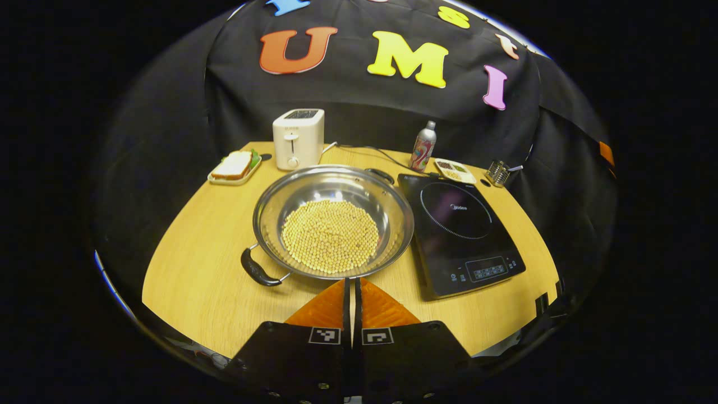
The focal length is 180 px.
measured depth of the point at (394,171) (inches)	21.3
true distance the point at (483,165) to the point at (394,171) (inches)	24.1
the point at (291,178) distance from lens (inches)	12.4
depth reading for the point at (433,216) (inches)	12.4
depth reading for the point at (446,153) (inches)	30.6
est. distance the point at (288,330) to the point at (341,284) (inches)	2.9
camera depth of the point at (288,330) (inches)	2.4
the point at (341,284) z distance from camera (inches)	5.2
